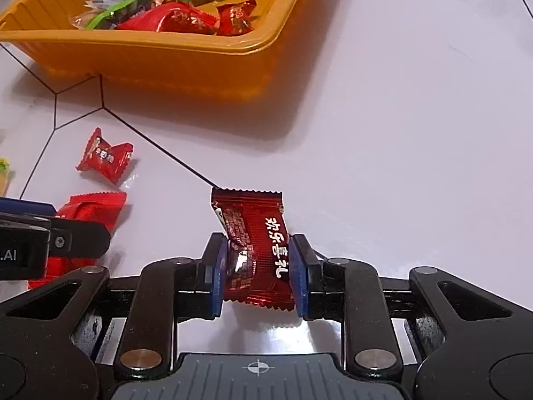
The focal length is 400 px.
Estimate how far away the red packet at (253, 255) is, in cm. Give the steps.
Real size ≈ 4.2 cm
Edges: (245, 191), (261, 306)
Size in pixels = √((261 - 245)² + (306 - 191)²) = 116 px
Distance = focal length · real size / size in pixels = 400 · 4.2 / 116 = 14.5 cm
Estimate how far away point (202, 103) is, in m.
0.270
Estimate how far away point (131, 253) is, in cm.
21.0
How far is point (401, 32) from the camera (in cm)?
28.0
